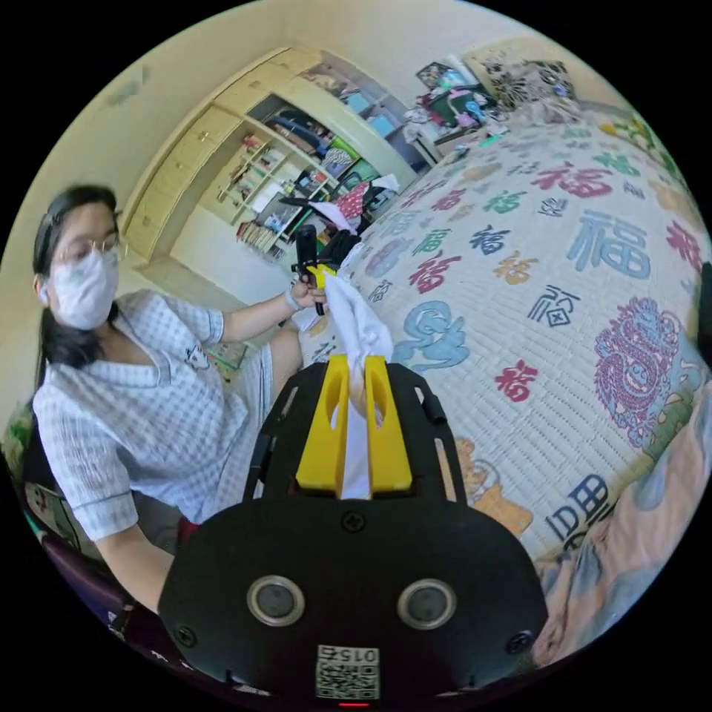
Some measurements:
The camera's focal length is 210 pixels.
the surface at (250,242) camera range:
2123 mm.
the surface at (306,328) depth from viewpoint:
738 mm.
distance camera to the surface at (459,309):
305 mm.
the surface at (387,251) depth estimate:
629 mm.
